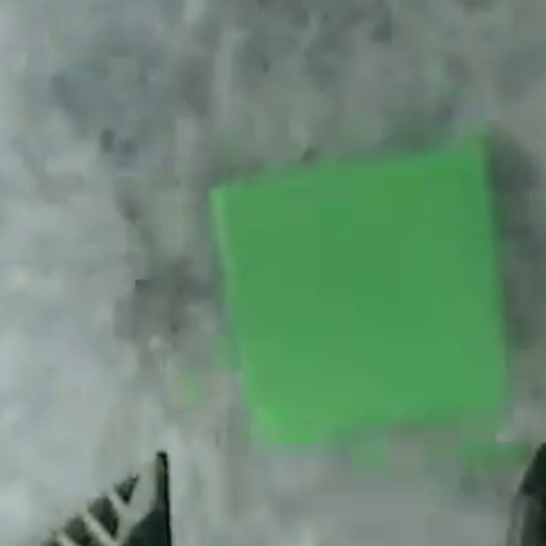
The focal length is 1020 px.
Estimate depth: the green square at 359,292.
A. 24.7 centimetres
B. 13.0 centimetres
B
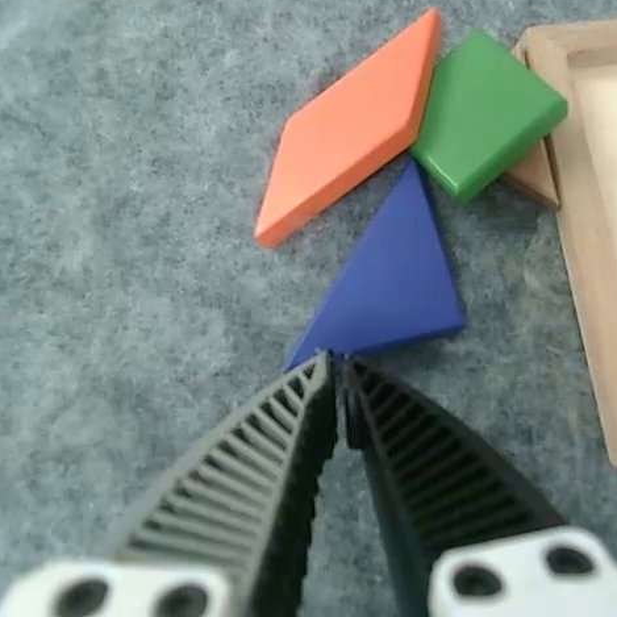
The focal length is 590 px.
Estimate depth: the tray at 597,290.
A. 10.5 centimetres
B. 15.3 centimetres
B
